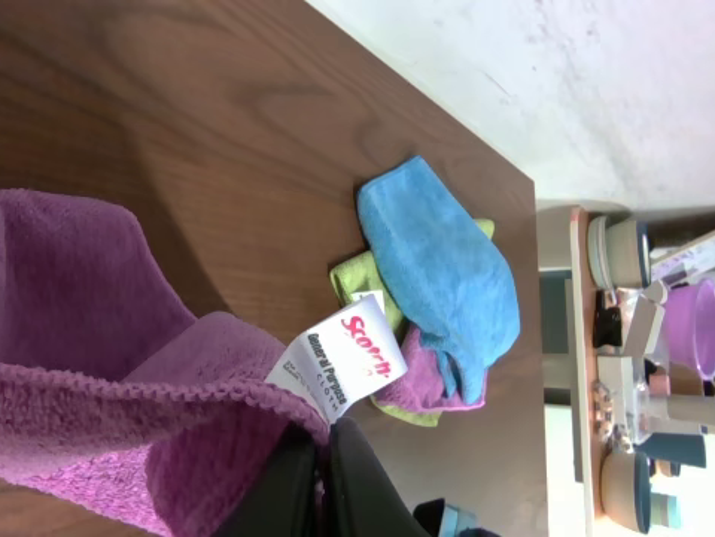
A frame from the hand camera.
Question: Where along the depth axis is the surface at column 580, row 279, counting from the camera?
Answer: Along the camera's viewing axis, the surface at column 580, row 279 is 114.6 cm out.

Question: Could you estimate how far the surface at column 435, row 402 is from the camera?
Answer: The surface at column 435, row 402 sits 47.6 cm from the camera.

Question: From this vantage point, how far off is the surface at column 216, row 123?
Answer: The surface at column 216, row 123 lies at roughly 30.1 cm from the camera.

